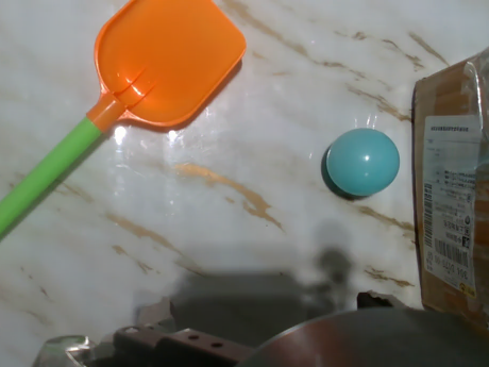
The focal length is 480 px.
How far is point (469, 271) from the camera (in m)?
0.344
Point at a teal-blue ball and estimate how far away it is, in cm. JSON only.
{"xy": [364, 159], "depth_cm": 38.1}
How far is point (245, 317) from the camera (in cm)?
43.2
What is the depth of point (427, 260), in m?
0.408
